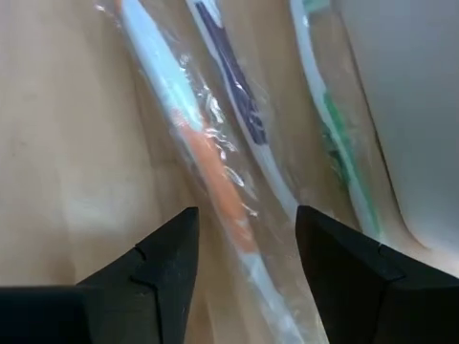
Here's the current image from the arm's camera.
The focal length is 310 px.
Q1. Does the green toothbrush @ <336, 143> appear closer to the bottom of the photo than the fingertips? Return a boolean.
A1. false

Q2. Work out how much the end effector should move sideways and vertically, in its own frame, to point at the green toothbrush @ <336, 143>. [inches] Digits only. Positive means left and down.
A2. -1.4, -0.8

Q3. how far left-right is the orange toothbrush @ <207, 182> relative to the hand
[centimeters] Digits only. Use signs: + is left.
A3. +1.8

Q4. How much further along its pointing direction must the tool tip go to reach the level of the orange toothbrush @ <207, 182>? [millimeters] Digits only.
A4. 17

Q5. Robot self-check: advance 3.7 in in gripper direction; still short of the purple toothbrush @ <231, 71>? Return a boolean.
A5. false

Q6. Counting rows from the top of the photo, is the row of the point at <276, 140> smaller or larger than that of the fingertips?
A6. smaller

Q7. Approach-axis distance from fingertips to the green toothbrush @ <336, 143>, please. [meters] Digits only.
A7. 0.029

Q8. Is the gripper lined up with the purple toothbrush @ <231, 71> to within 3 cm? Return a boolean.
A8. false

